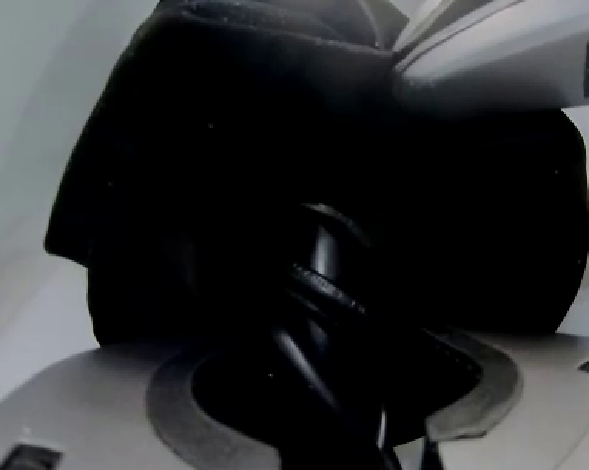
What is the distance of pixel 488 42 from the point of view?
3.0cm

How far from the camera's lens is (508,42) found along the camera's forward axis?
0.026 m

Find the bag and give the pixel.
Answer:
[457,196]

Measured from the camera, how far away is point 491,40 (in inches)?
1.14

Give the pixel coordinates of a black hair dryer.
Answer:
[326,304]

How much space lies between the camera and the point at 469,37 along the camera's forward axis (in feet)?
0.110

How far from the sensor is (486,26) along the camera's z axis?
0.029m
